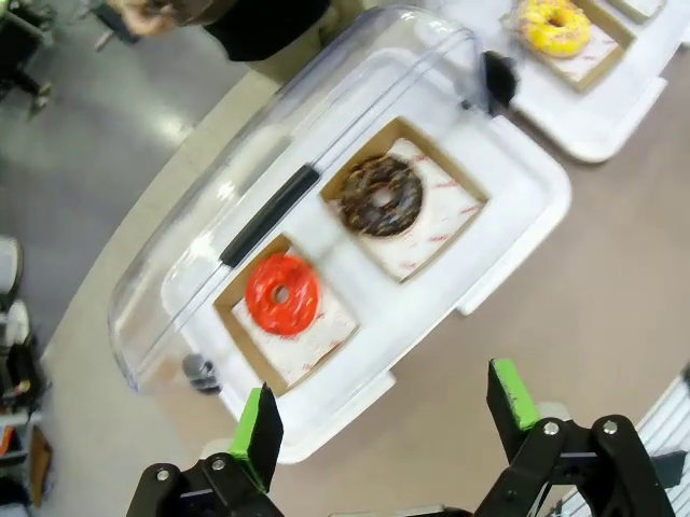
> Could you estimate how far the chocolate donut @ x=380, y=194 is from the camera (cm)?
41.1 centimetres
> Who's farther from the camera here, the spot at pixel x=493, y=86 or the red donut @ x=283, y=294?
the red donut @ x=283, y=294
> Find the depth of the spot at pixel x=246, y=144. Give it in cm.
31.0 centimetres
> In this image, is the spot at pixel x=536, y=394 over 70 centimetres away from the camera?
nope
